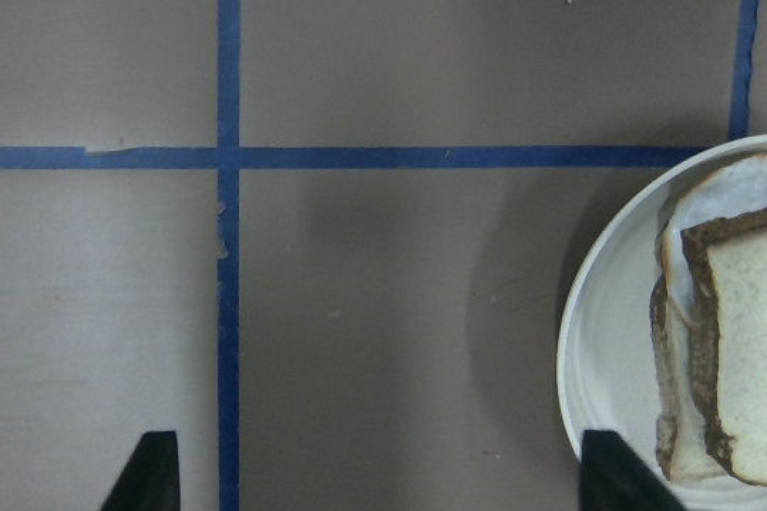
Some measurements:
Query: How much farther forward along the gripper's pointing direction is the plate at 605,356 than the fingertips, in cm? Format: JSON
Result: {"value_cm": 15.6}
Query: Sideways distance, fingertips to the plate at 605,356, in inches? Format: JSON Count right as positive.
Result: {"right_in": 4.8}
